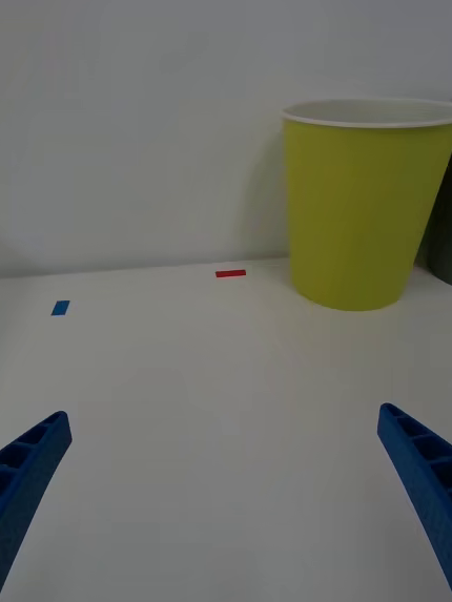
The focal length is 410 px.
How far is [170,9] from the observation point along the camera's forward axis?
19.05 inches

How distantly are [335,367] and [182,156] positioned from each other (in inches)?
13.79

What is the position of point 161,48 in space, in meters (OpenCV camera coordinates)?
(-0.079, -0.309, 0.503)

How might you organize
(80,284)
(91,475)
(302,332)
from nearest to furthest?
(91,475) < (302,332) < (80,284)

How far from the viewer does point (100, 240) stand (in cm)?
62.6

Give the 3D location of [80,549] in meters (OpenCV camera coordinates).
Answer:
(-0.099, 0.170, 0.279)

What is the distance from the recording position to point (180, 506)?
30.5cm

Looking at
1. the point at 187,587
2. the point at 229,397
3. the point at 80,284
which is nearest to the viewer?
the point at 187,587

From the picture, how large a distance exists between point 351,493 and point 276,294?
30.3 cm

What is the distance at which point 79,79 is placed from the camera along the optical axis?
1.679 ft

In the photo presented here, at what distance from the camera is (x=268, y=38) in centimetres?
50.9

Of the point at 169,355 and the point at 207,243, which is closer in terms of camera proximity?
the point at 169,355

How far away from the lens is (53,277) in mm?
634

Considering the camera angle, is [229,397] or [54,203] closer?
[229,397]

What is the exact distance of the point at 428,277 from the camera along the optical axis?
1.983 ft

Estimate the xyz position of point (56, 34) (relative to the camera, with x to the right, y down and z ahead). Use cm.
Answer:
(-20.1, -31.5, 48.5)

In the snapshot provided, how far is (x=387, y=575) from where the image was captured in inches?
10.24

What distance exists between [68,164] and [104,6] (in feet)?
0.63

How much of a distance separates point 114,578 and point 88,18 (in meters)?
0.56

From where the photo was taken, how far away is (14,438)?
14.58 inches

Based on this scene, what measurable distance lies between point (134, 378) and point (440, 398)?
1.010ft

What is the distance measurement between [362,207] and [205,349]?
0.23 metres

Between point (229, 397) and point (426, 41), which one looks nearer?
point (229, 397)
